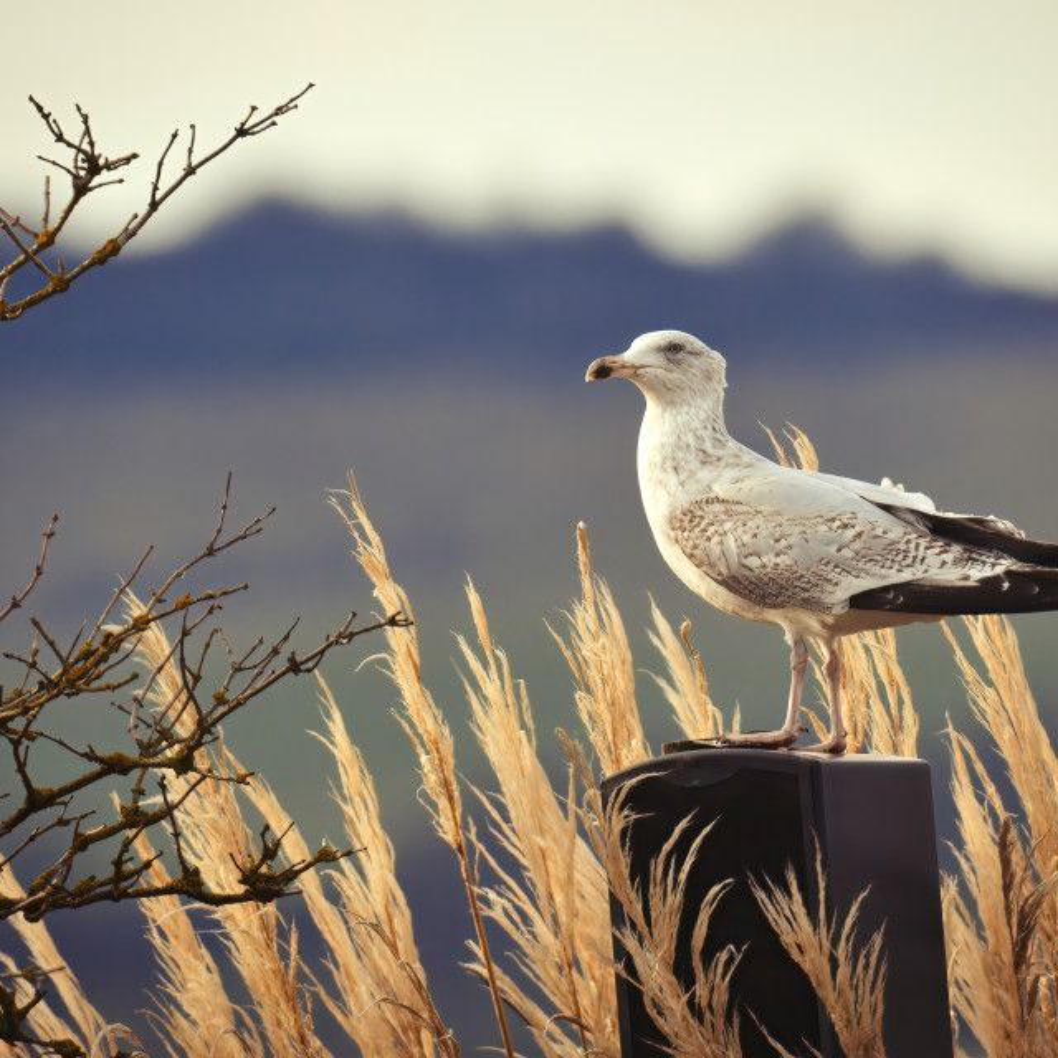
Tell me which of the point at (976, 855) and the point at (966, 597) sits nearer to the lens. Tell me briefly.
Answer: Going with the point at (966, 597).
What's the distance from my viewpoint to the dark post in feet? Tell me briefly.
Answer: Roughly 5 feet.
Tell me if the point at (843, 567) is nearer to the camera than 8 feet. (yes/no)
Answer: Yes.
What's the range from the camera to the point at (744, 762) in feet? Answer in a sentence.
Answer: I'd estimate 5 feet.
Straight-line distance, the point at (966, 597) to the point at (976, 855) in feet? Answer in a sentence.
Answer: I get 1 foot.
